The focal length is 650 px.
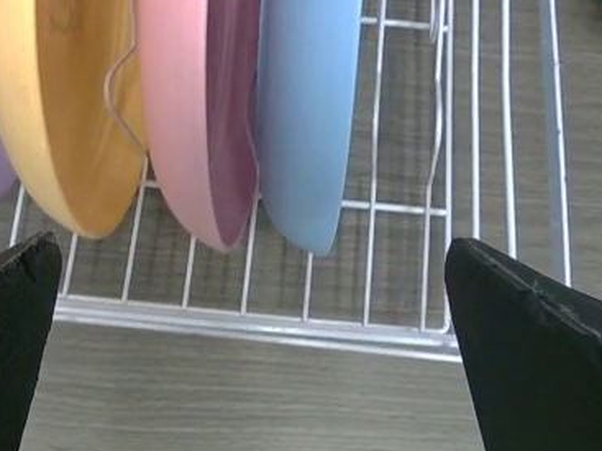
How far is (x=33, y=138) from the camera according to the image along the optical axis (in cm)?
19.3

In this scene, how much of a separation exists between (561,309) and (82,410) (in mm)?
278

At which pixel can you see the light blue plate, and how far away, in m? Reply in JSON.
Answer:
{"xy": [315, 7], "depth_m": 0.179}

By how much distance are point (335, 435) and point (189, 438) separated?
2.88 inches

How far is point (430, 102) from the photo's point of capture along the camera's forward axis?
1.248ft

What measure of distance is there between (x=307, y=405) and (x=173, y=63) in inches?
8.28

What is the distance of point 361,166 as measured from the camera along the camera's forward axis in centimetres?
36.8

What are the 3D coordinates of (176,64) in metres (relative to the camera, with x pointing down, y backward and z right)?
(-0.047, -0.183, -0.036)

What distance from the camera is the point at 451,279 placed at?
15.1 centimetres

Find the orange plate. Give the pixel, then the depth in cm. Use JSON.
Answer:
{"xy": [68, 7], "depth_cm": 26.4}

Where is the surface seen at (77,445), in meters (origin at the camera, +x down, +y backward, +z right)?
(0.108, -0.320, -0.110)

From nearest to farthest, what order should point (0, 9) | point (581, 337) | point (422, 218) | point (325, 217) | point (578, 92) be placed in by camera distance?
point (581, 337) < point (0, 9) < point (325, 217) < point (422, 218) < point (578, 92)

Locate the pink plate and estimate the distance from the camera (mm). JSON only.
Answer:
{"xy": [207, 23], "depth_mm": 181}

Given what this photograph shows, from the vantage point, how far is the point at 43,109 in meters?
0.19

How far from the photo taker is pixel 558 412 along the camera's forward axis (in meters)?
0.10

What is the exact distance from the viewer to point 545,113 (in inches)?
15.23

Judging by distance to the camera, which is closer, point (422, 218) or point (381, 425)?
point (381, 425)

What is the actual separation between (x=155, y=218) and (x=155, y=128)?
0.16 metres

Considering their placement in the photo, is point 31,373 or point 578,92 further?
point 578,92

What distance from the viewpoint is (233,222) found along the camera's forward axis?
24.7 centimetres
